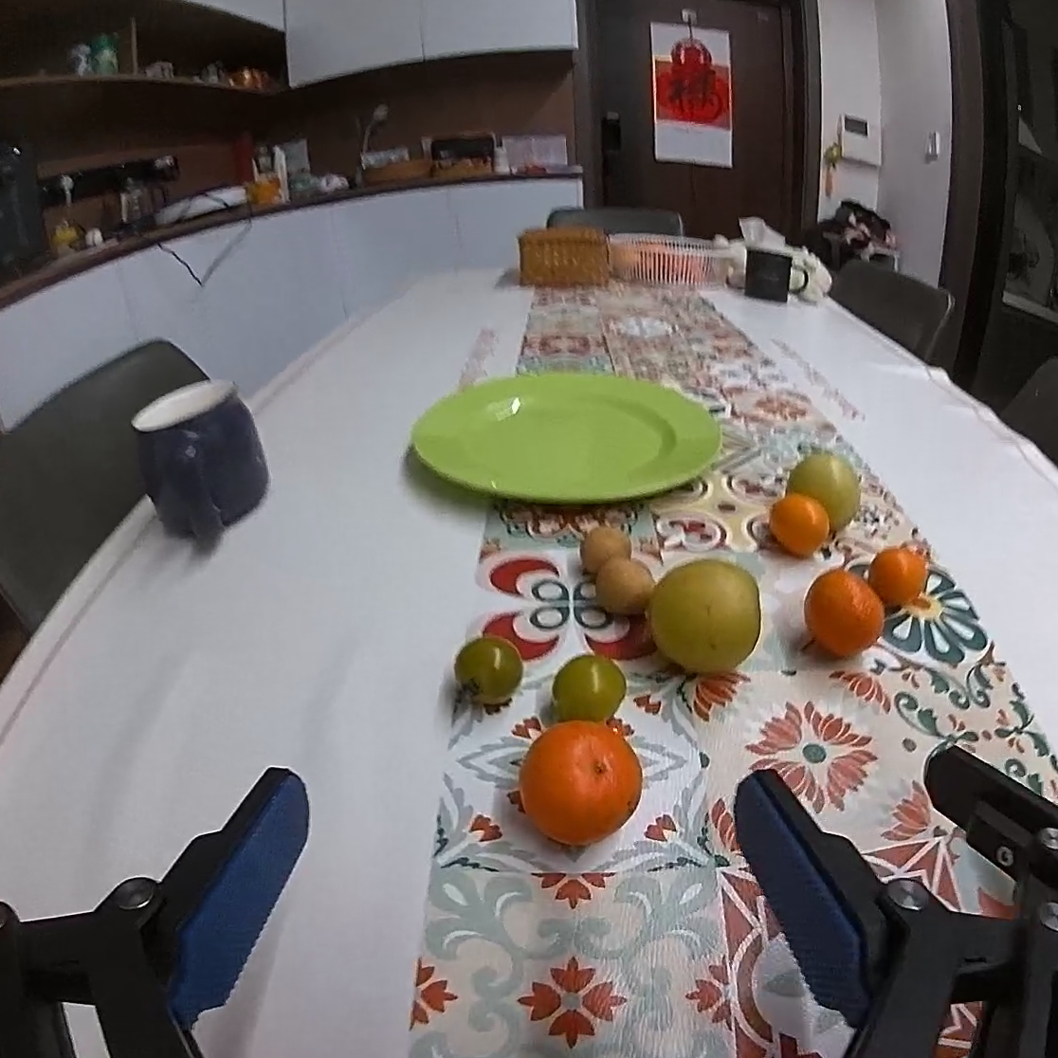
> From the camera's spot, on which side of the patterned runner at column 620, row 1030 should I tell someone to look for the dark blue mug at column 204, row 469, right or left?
Left
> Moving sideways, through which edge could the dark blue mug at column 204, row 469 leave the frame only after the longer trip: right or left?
Right
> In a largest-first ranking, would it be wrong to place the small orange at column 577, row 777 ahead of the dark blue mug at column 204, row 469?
Yes
